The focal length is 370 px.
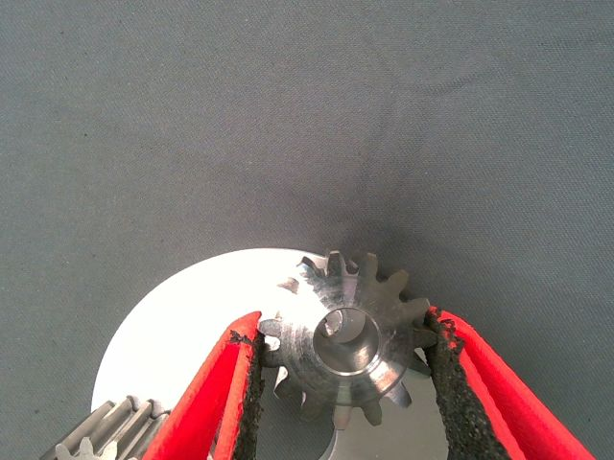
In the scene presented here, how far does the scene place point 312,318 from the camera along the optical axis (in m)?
0.082

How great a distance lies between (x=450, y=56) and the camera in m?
0.145

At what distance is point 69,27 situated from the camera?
5.46 inches

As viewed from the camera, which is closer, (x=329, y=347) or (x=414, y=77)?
(x=329, y=347)

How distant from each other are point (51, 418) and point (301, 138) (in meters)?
0.150

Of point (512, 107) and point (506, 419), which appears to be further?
point (512, 107)

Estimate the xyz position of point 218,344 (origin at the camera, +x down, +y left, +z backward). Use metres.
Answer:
(0.026, 0.020, -0.078)

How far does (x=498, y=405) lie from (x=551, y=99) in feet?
0.421

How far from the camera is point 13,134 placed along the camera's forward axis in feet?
0.459

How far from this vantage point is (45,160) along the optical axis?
0.141 metres

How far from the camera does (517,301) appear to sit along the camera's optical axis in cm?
14.8

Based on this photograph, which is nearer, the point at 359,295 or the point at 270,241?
the point at 359,295

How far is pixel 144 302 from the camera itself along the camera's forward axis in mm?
139

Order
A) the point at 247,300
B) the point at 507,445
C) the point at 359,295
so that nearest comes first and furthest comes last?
1. the point at 507,445
2. the point at 359,295
3. the point at 247,300

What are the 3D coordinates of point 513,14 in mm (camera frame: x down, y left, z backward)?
(-83, -79, -144)

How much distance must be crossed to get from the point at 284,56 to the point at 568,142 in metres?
0.118

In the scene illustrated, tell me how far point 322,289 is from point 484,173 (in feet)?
0.321

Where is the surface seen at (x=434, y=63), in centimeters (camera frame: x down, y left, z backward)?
(-6.4, -4.8, -14.5)

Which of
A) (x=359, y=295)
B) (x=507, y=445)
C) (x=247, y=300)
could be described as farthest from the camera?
(x=247, y=300)

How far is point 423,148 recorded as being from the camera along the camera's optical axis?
146 mm

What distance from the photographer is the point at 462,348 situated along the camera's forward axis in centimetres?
7.7

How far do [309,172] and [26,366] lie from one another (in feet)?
0.447

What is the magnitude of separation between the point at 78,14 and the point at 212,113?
63mm
